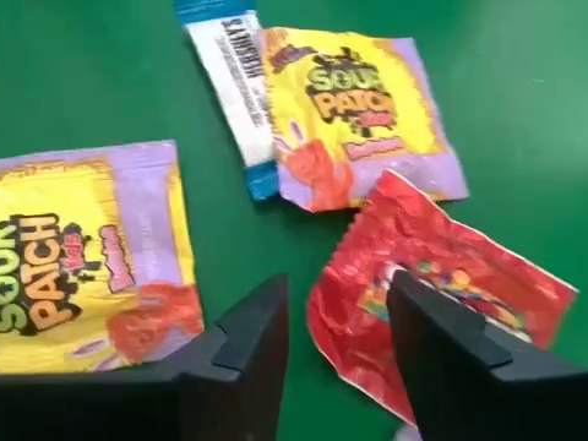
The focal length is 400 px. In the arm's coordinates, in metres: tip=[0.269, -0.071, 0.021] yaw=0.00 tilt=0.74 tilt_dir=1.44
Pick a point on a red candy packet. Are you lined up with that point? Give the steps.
Red candy packet: at (403, 234)
Spot straight below the gripper: (328, 307)
Error right in the picture ≈ 0.027 m
Error up in the picture ≈ 0.026 m
Picture right, in the arm's axes = (cos(yaw), sin(yaw)) = (cos(0.00), sin(0.00)) = (1.000, 0.000)
Picture up, in the arm's axes = (-sin(yaw), cos(yaw)) = (0.000, 1.000)
Move = error right × picture right + error up × picture up = 0.027 × (1.000, 0.000) + 0.026 × (0.000, 1.000) = (0.027, 0.026) m
Target = tip + move = (0.269, -0.071) + (0.027, 0.026) = (0.296, -0.045) m
Distance to move = √(0.027² + 0.026²) = 0.037 m
Lined up (within 0.02 m)? 0.037 ≥ 0.02, so no
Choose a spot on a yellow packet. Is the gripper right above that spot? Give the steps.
Yellow packet: at (357, 128)
Spot straight below the gripper: (328, 307)
Error right in the picture ≈ 0.011 m
Error up in the picture ≈ 0.067 m
Picture right, in the arm's axes = (cos(yaw), sin(yaw)) = (cos(0.00), sin(0.00)) = (1.000, 0.000)
Picture up, in the arm's axes = (-sin(yaw), cos(yaw)) = (0.000, 1.000)
Move = error right × picture right + error up × picture up = 0.011 × (1.000, 0.000) + 0.067 × (0.000, 1.000) = (0.011, 0.067) m
Target = tip + move = (0.269, -0.071) + (0.011, 0.067) = (0.280, -0.004) m
Distance to move = √(0.011² + 0.067²) = 0.068 m
Lined up (within 0.02 m)? 0.068 ≥ 0.02, so no
